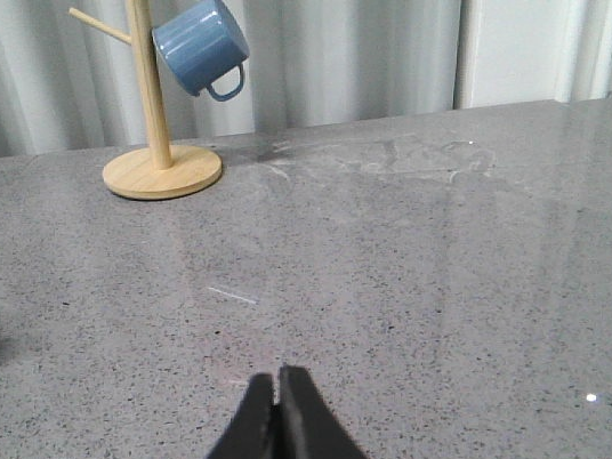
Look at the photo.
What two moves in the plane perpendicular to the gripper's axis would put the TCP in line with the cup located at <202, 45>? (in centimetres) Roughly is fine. Move the gripper 6 cm left and 8 cm up.
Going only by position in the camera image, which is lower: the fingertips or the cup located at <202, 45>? In the camera image, the fingertips appear lower than the cup located at <202, 45>.
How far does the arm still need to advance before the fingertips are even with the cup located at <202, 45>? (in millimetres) About 438 mm.
